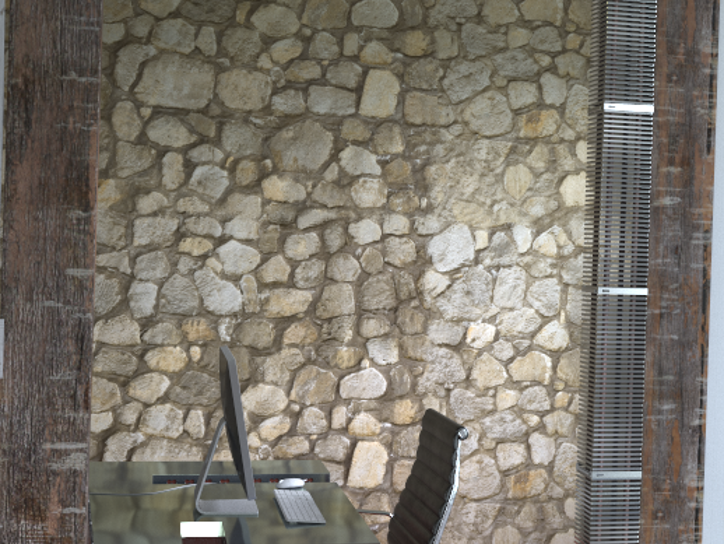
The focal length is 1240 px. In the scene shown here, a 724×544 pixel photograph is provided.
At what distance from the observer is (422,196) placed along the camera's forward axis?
560 cm

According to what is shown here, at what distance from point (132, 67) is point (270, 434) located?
171 cm

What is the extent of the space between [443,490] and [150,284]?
213 centimetres

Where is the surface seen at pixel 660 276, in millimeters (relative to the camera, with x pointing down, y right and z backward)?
(9, 652, -2670)

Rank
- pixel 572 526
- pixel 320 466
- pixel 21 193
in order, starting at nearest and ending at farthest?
pixel 21 193 → pixel 320 466 → pixel 572 526

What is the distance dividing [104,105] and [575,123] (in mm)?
2125

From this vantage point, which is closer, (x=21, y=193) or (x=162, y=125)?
(x=21, y=193)

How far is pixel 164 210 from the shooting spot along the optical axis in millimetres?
5427

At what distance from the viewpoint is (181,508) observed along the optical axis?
3.87m

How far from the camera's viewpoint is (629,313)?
8.69ft

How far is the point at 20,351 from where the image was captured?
100 inches

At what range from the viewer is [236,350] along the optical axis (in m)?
5.50

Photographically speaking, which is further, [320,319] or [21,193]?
[320,319]

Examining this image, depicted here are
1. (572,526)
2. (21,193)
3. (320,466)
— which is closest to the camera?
(21,193)

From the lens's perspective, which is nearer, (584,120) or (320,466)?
(320,466)

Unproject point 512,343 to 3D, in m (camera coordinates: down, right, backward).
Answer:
(0.33, 0.70, -5.70)

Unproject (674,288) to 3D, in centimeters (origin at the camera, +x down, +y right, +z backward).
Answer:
(4, 68, -268)

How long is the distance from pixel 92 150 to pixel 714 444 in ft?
4.85

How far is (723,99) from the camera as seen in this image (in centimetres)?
269

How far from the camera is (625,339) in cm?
271

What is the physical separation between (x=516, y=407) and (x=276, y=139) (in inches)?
65.0

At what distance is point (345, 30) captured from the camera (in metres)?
5.53

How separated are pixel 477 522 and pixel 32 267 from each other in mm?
3566
